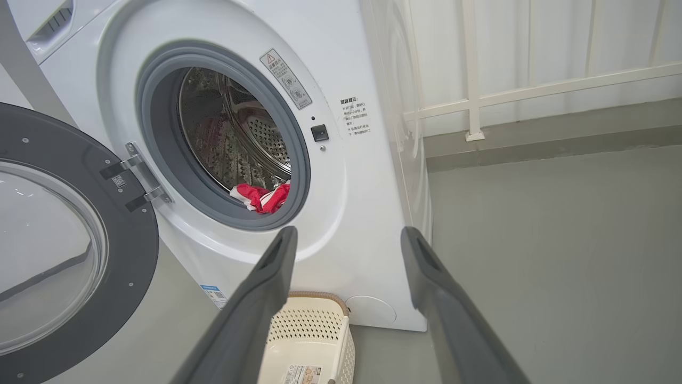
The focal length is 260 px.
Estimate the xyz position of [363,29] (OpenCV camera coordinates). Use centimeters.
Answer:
(2.3, -16.2, 25.7)

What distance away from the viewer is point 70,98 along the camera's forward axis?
1.383 feet

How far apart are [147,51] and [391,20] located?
0.352 metres

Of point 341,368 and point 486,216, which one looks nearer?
point 341,368

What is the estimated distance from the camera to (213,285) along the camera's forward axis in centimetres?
63.6

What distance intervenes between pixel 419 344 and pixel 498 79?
88.8 cm

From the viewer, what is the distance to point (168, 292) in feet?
2.784

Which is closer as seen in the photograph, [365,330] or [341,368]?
[341,368]

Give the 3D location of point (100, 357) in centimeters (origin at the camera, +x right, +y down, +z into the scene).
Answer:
(-67.1, 46.5, 68.9)

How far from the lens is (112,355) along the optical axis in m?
0.689

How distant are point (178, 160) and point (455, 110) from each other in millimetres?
901

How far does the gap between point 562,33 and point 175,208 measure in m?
1.187

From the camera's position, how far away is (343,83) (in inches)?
11.41

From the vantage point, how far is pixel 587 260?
534 mm

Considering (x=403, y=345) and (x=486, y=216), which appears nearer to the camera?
(x=403, y=345)

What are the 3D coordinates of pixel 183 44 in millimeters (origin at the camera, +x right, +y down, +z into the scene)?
(-210, -197, 339)

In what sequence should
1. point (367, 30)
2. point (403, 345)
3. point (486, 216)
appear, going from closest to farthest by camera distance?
point (367, 30)
point (403, 345)
point (486, 216)

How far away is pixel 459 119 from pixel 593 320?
2.490ft

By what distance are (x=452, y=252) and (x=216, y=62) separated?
2.133 ft

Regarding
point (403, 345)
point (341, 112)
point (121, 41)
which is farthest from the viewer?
point (403, 345)

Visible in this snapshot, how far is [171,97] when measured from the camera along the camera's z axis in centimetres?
45.4

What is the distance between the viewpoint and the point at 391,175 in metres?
0.333

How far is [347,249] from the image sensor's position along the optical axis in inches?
16.87
